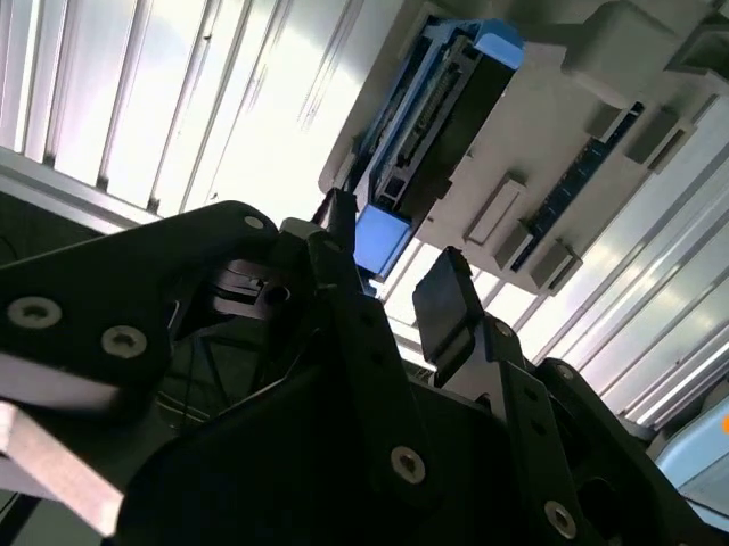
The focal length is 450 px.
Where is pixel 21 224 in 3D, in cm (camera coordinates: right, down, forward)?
(-89.5, -12.2, 117.1)

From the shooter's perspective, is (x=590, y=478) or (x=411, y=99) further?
(x=411, y=99)

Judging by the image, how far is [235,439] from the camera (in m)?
0.07

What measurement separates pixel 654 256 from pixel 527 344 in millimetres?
126

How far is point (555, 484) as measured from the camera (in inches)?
2.87

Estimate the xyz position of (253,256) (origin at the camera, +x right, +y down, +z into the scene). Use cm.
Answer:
(-2.4, -0.3, 10.2)

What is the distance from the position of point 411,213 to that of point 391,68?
0.15 metres

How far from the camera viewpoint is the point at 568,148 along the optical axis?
0.31m

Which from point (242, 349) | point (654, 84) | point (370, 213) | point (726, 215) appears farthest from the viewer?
point (242, 349)

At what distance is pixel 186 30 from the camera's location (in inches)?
11.46

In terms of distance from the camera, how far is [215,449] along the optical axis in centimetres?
6.2

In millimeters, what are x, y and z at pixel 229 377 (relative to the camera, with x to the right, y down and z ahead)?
(-419, 335, 1424)

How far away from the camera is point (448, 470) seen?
0.07 meters

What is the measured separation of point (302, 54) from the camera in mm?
297

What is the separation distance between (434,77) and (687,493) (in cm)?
50.6

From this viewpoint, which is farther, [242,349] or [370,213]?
[242,349]

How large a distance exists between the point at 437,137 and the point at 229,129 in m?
0.20

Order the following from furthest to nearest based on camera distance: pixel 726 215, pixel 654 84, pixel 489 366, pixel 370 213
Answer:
pixel 726 215, pixel 654 84, pixel 370 213, pixel 489 366

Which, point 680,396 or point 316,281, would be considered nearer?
point 316,281

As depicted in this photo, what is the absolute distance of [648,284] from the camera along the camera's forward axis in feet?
1.24

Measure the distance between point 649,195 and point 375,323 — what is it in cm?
33.6

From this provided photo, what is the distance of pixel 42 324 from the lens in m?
0.06

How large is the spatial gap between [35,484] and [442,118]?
0.15 metres
